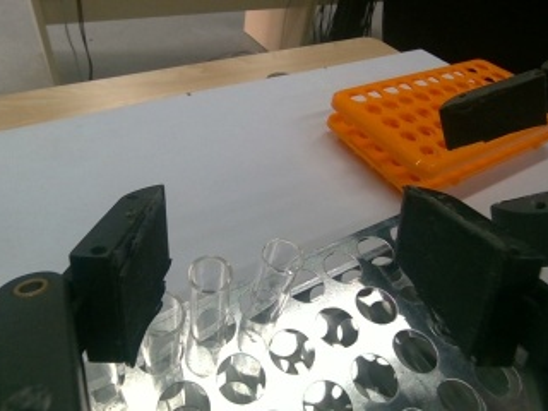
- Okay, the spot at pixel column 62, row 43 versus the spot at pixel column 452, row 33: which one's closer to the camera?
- the spot at pixel column 452, row 33
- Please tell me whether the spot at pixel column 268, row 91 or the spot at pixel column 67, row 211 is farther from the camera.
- the spot at pixel column 268, row 91
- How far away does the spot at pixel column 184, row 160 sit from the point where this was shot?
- 0.33 m
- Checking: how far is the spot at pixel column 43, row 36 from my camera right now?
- 1.29 m
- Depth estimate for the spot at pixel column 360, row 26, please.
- 1.46 m
